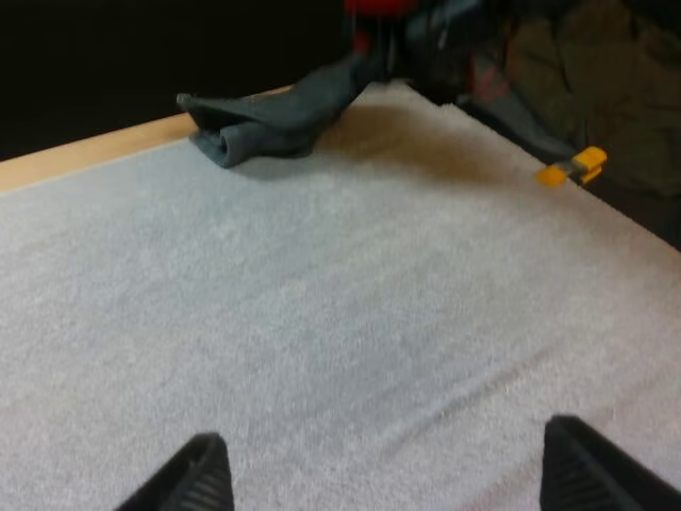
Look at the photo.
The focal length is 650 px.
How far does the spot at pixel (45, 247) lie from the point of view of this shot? Somewhere near 51 cm.
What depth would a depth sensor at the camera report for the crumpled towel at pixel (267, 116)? I'd estimate 60 cm.
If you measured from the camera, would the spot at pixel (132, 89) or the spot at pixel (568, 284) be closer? That would be the spot at pixel (568, 284).
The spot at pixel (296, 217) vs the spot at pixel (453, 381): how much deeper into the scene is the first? 10 cm behind.
